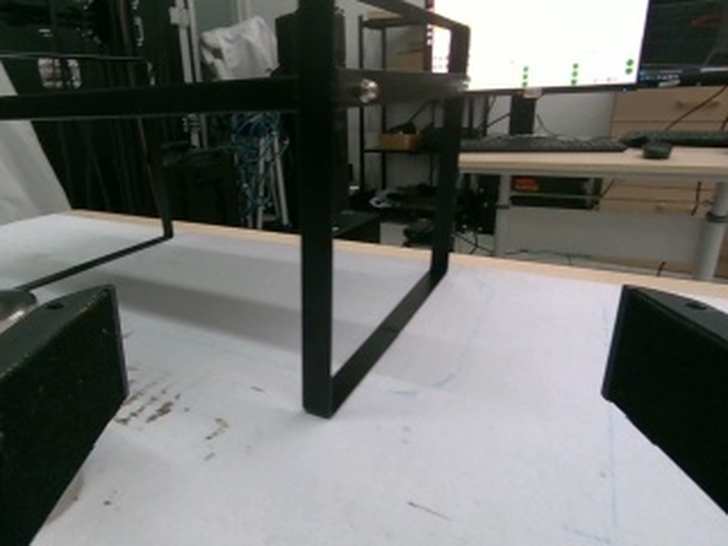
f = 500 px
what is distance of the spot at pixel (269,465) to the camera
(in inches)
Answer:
7.8in, roughly.
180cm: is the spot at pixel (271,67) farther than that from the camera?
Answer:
yes
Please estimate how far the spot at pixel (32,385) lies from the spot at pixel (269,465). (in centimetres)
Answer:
Best guess: 15.0cm.
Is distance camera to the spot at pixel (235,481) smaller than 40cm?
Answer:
yes
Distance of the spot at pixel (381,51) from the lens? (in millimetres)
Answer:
It's 3157mm away.
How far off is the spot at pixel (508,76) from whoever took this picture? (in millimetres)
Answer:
It's roughly 1543mm from the lens.
